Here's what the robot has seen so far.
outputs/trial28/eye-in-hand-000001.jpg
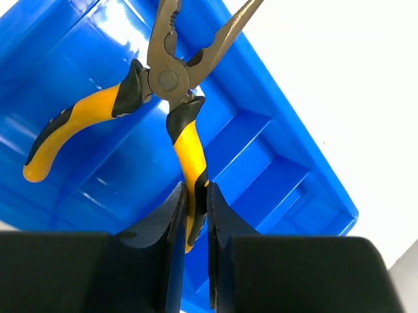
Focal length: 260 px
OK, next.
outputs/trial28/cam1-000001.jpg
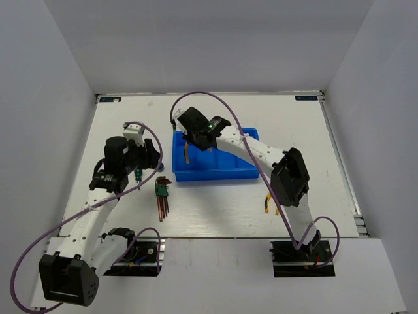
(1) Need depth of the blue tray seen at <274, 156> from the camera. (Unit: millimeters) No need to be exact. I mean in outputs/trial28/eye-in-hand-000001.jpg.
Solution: 316mm.
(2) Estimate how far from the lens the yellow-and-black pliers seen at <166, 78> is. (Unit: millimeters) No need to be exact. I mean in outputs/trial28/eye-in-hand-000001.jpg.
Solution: 108mm.
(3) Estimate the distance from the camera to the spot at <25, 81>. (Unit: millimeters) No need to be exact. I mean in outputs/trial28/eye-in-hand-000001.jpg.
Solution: 203mm.
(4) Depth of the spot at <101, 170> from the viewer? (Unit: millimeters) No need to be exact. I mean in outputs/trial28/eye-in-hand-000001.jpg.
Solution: 248mm.
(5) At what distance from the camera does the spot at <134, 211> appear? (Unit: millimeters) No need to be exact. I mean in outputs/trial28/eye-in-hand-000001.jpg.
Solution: 275mm.
